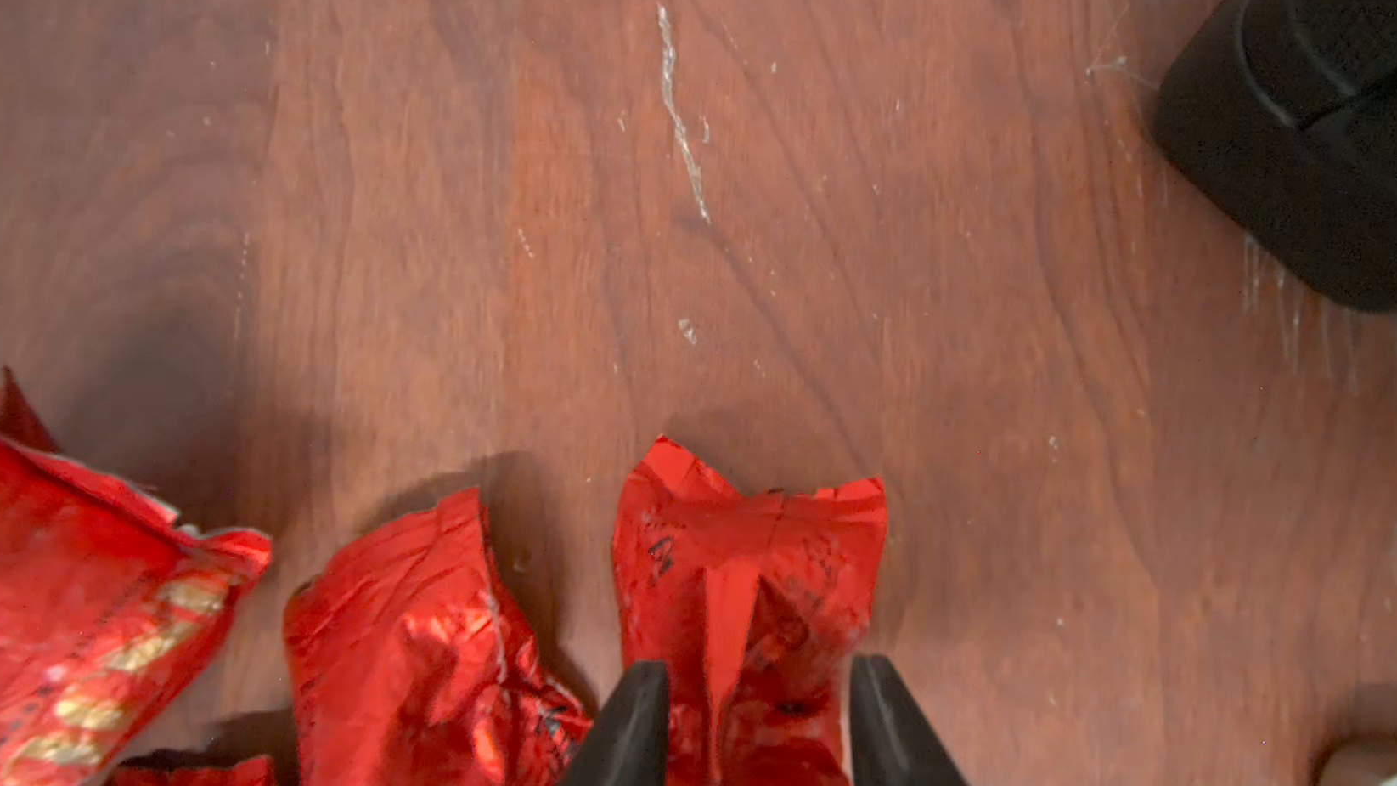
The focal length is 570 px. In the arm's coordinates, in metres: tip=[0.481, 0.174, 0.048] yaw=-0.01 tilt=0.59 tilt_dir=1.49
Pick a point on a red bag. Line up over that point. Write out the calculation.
Red bag: at (742, 578)
Spot straight below the gripper: (770, 693)
Offset right in the picture ≈ -0.005 m
Offset up in the picture ≈ 0.020 m
Picture right, in the arm's axes = (cos(yaw), sin(yaw)) = (cos(-0.01), sin(-0.01)) = (1.000, -0.010)
Picture up, in the arm's axes = (-sin(yaw), cos(yaw)) = (0.010, 1.000)
Move = offset right × picture right + offset up × picture up = -0.005 × (1.000, -0.010) + 0.020 × (0.010, 1.000) = (-0.005, 0.020) m
Target = tip + move = (0.481, 0.174) + (-0.005, 0.020) = (0.476, 0.194) m
Length of the move = √((-0.005)² + 0.020²) = 0.021 m
Lined up to begin with (within 0.02 m)? 0.021 ≥ 0.02, so no
